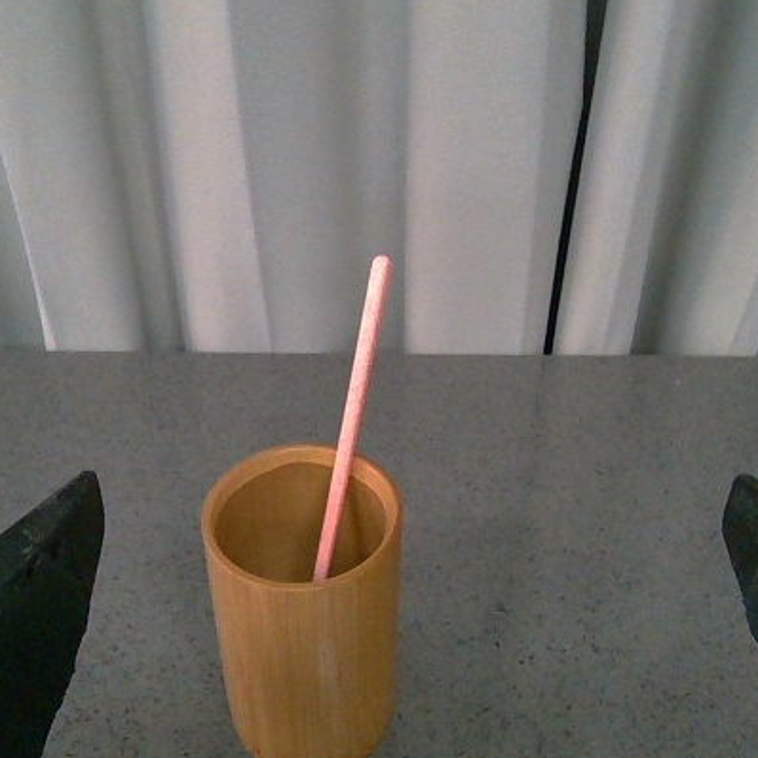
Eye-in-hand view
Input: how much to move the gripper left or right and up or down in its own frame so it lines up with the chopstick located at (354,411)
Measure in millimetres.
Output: 1 left / 125 down
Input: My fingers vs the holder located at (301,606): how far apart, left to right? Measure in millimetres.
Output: 22 left
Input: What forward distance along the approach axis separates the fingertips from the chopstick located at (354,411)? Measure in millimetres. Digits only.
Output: 186
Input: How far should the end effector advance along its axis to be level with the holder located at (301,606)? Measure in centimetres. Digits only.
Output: 11.3
